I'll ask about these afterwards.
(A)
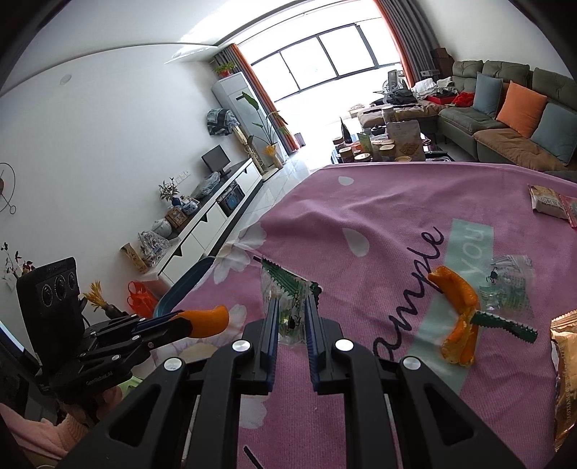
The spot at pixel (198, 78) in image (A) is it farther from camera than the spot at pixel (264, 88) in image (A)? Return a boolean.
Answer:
false
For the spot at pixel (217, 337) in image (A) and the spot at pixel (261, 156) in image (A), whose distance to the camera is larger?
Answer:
the spot at pixel (261, 156) in image (A)
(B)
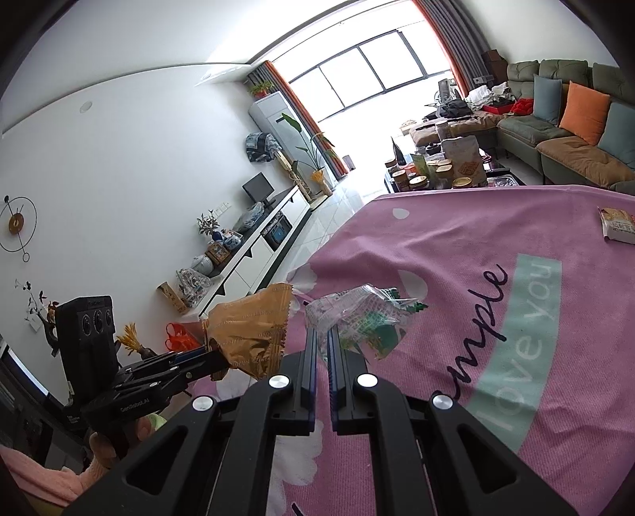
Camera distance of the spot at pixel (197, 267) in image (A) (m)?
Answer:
0.48 m
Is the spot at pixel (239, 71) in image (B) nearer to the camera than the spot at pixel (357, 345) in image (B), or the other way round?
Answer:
the spot at pixel (357, 345) in image (B)
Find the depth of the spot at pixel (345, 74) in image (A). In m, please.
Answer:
3.47 m
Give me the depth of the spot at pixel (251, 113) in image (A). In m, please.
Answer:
2.83 m
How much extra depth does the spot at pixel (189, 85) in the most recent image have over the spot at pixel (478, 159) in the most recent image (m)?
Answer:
1.24 m
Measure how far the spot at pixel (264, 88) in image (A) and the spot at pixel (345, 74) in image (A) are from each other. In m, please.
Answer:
1.98 m
